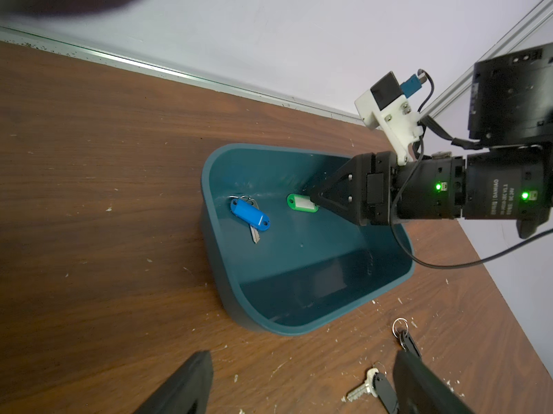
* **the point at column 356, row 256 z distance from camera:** 32.4 cm.
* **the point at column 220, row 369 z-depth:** 18.7 cm.
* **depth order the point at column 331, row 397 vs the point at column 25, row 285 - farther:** The point at column 331, row 397.
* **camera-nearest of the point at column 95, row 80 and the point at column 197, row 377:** The point at column 197, row 377.
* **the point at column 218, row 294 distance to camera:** 21.6 cm.
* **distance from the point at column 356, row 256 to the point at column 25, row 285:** 32.3 cm.
